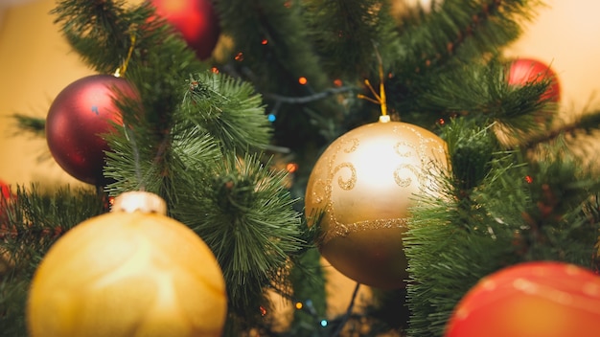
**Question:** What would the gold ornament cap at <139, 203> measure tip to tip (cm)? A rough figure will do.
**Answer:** approx. 2 cm

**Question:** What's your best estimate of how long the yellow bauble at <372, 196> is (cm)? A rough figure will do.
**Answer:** approx. 8 cm

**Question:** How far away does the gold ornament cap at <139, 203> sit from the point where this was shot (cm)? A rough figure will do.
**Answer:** approx. 35 cm

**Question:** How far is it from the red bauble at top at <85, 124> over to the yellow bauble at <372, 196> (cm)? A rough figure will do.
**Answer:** approx. 15 cm

